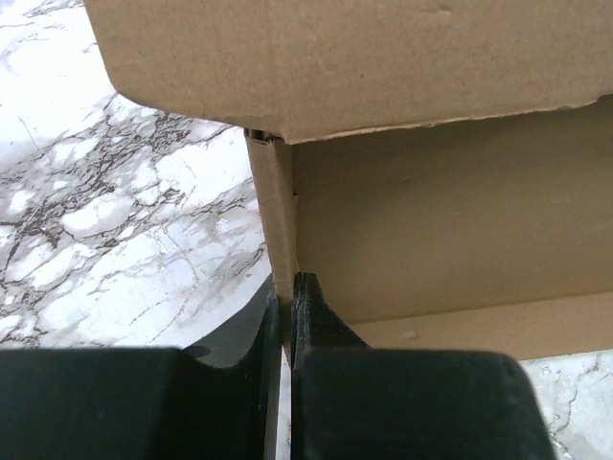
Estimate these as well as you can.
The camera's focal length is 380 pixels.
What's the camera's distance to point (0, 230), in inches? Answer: 8.2 inches
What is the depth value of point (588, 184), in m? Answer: 0.148 metres
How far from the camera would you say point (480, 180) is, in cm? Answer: 14.5 centimetres
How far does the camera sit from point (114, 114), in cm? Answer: 23.3 centimetres
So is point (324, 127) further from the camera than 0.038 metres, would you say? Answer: Yes
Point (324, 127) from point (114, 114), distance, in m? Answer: 0.213 metres
